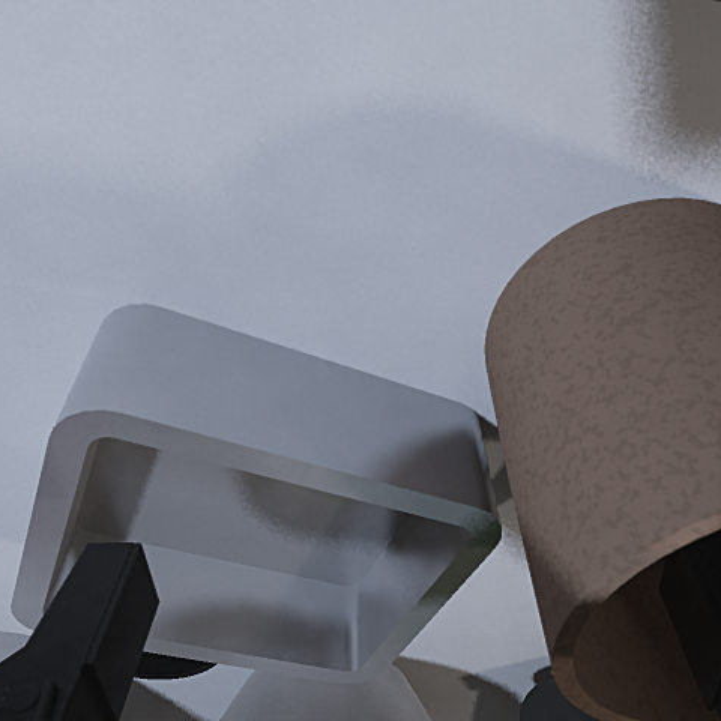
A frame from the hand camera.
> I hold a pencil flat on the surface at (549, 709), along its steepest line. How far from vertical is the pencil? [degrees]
0°
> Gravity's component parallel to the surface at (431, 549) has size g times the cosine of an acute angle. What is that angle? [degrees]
0°
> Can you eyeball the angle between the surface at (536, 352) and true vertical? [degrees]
1°
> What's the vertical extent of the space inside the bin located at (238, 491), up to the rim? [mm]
29 mm
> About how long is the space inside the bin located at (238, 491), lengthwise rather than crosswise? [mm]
90 mm
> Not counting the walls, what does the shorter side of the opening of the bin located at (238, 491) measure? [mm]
75 mm
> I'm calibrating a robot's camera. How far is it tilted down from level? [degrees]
51°
